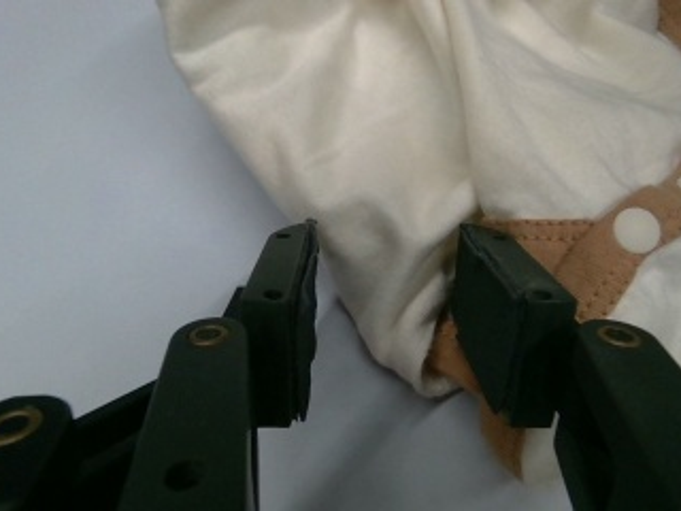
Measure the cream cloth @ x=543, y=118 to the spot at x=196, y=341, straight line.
9.1 cm.
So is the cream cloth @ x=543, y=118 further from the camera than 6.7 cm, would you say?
Yes.
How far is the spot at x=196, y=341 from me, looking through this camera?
6.6 cm.
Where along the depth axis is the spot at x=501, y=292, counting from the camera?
7.4 cm.
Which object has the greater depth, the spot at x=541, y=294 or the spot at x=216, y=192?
The spot at x=216, y=192.
